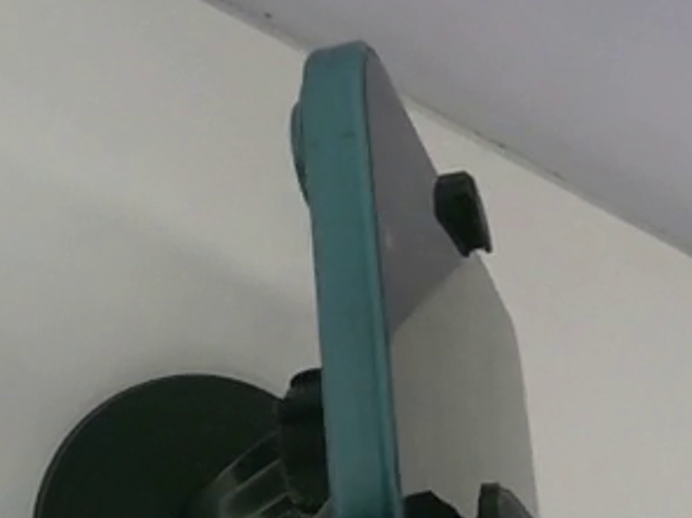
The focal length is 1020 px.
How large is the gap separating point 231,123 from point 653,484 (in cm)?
23.1

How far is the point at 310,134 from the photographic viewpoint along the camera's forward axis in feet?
0.44

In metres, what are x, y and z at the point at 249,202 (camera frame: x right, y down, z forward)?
(-0.037, -0.021, 0.414)

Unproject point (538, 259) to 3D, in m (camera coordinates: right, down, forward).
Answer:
(0.084, 0.000, 0.438)

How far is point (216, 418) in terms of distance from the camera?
0.37m

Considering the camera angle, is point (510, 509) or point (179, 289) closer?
point (510, 509)

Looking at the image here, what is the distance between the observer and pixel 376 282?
0.13 meters

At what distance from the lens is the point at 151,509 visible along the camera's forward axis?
0.35 meters

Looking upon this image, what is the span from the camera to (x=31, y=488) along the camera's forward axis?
0.36 metres

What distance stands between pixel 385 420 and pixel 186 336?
27.6 centimetres

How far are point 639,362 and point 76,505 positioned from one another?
240 millimetres

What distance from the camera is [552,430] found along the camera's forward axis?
1.354 ft

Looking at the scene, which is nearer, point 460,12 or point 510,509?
point 510,509

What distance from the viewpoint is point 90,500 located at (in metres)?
0.35

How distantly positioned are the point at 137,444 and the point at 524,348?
163 millimetres

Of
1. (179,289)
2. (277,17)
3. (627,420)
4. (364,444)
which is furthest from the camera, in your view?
(277,17)

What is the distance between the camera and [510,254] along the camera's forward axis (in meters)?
0.43

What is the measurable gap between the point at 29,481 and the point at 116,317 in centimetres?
6.7

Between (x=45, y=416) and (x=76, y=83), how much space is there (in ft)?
0.43

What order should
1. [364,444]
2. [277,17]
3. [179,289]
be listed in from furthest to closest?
[277,17], [179,289], [364,444]

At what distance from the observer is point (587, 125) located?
437 millimetres

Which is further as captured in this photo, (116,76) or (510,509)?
(116,76)

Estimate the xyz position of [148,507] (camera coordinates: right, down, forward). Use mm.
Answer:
(-68, 87, 351)
